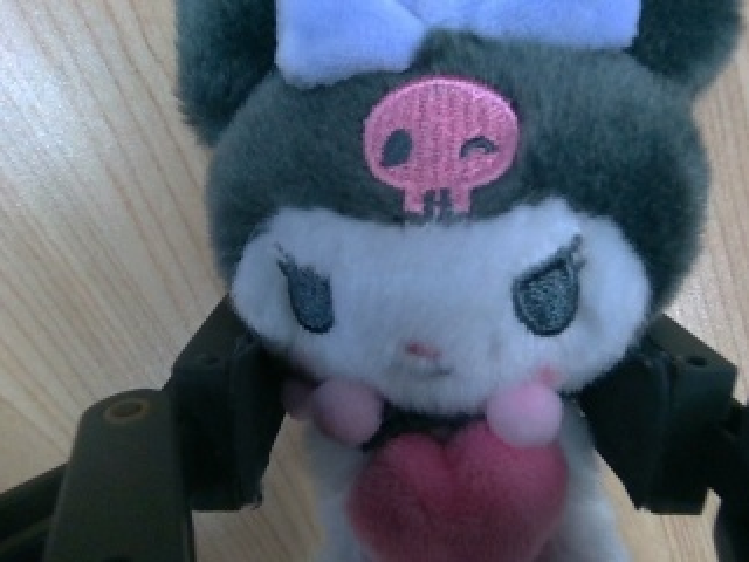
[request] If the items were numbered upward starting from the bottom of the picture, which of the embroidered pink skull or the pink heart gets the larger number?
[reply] the embroidered pink skull
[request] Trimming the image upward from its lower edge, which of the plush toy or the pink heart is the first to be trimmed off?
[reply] the pink heart
